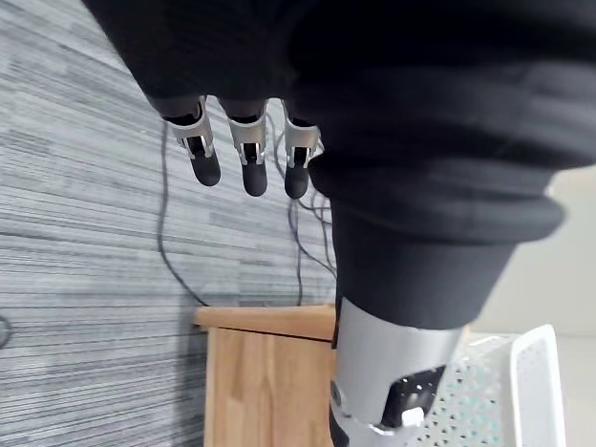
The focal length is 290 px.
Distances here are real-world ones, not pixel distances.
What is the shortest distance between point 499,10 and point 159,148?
2.436 feet

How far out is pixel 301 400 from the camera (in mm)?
372

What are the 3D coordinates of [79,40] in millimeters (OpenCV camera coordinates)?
(-446, -374, 612)

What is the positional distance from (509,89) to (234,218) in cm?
76.4

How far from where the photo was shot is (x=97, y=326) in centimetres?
53.9

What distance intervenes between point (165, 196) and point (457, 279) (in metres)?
0.697

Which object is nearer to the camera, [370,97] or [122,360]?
[370,97]

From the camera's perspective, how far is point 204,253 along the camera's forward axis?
27.77 inches

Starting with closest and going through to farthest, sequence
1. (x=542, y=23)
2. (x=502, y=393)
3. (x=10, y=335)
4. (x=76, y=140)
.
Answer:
1. (x=542, y=23)
2. (x=502, y=393)
3. (x=10, y=335)
4. (x=76, y=140)

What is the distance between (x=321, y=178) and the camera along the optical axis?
0.066m

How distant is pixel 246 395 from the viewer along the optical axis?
0.465 metres

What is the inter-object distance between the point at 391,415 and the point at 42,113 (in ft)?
2.389

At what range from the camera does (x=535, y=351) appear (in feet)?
1.294

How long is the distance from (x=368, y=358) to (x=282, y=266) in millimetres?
799

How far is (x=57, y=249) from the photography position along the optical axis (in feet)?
1.716

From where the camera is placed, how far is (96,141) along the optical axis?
1.959 feet

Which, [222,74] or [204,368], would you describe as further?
[204,368]

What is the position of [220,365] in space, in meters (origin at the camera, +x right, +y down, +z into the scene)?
(-0.147, 0.268, 0.540)

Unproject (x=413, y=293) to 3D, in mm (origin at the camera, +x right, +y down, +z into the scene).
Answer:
(26, 16, 63)

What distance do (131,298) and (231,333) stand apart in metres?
0.225

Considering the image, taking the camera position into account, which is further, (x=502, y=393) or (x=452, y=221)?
(x=502, y=393)

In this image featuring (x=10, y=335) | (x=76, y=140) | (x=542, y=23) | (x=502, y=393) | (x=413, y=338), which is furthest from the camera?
(x=76, y=140)

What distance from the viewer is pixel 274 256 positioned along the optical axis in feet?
2.788
